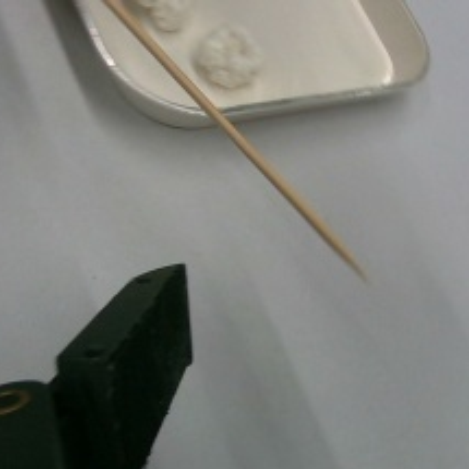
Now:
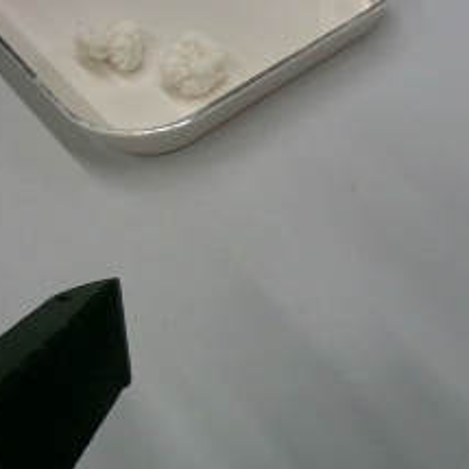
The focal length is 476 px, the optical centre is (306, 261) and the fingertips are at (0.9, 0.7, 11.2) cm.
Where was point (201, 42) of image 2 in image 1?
[247, 41]
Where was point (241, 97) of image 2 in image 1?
[266, 112]
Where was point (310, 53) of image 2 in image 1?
[332, 100]
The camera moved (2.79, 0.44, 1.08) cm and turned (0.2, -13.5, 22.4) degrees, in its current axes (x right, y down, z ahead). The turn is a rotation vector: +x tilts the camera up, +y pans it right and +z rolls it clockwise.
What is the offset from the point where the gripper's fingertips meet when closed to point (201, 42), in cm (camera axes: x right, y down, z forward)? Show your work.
Same point in image 1: (247, 41)
Lens distortion: small
Corrected for the turn = (247, 41) rotated by (-0.2, 13.5, -22.4) degrees = (279, 64)
Disparity in x = 279 - 201 = 78 px
Pixels from centre = 279 - 306 = -27 px
Depth = (focal length · move right - pixels from centre · move ahead) / disparity = (476 · 2.79 - (-27) · 1.08) / 78 = (1328.04 - (-29.16)) / 78 = 1357.2 / 78 = 17.4 cm
Right of the camera = (x - centre x) · depth / focal length = (201 - 306) · 17.4 / 476 = -3.8 cm
Down from the camera = (y - centre y) · depth / focal length = (42 - 261) · 17.4 / 476 = -8.0 cm
From the fingertips = (right, down, depth) - fingertips = (-3.8, -8.0, 17.4) - (0.9, 0.7, 11.2) = (-4.7, -8.7, 6.2) cm
Between the fingers? no
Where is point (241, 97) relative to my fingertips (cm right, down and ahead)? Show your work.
Same point in image 1: (266, 112)
Lens distortion: small
Corrected for the turn = (266, 112) rotated by (-0.2, 13.5, -22.4) degrees = (322, 119)
Disparity in x = 322 - 241 = 81 px
Pixels from centre = 322 - 306 = 16 px
Depth = (focal length · move right - pixels from centre · move ahead) / disparity = (476 · 2.79 - 16 · 1.08) / 81 = (1328.04 - 17.28) / 81 = 1310.76 / 81 = 16.2 cm
Right of the camera = (x - centre x) · depth / focal length = (241 - 306) · 16.2 / 476 = -2.2 cm
Down from the camera = (y - centre y) · depth / focal length = (97 - 261) · 16.2 / 476 = -5.6 cm
From the fingertips = (right, down, depth) - fingertips = (-2.2, -5.6, 16.2) - (0.9, 0.7, 11.2) = (-3.1, -6.3, 5.0) cm
Between the fingers? no
